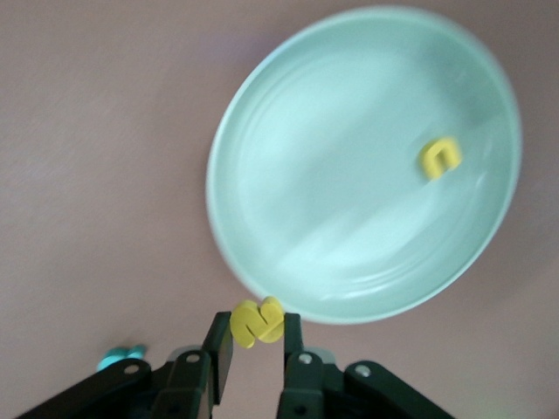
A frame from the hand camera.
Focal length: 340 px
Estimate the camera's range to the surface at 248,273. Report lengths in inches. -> 8.7 in
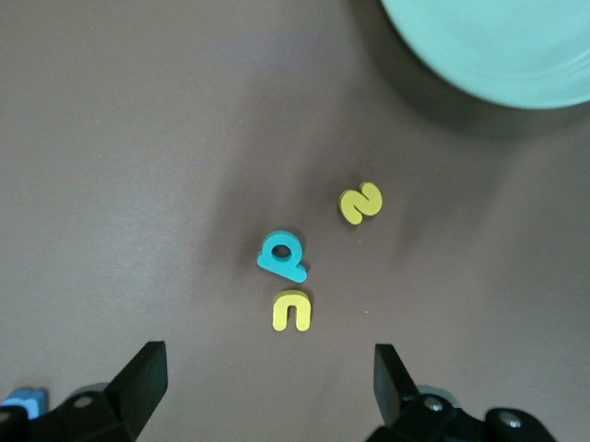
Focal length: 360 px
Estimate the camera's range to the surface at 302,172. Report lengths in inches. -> 8.3 in
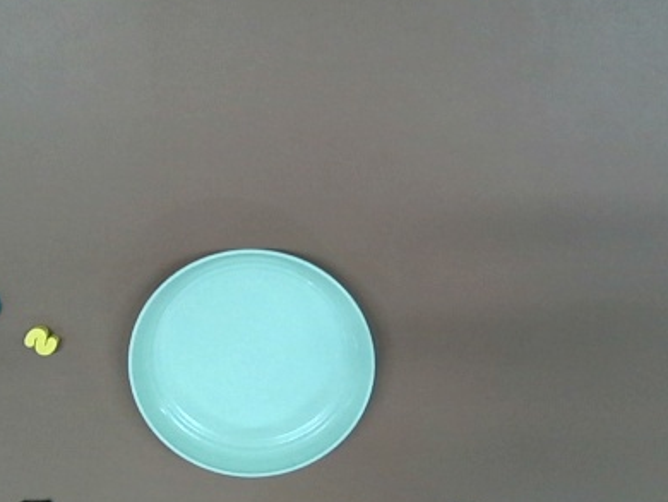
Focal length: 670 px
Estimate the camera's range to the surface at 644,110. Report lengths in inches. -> 20.9 in
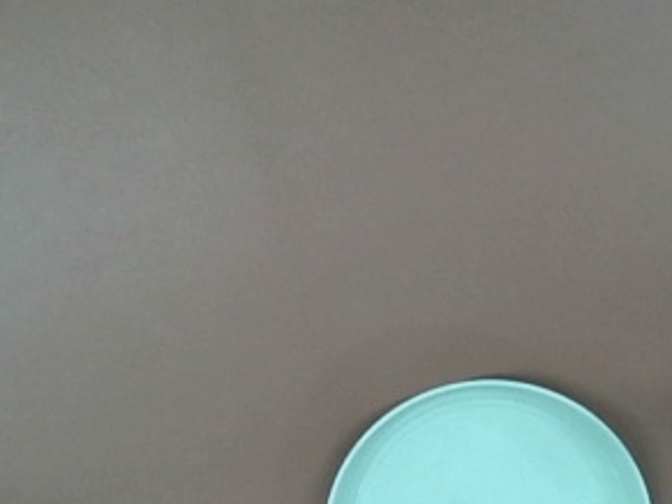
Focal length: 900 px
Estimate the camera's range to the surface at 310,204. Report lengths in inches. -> 21.3 in
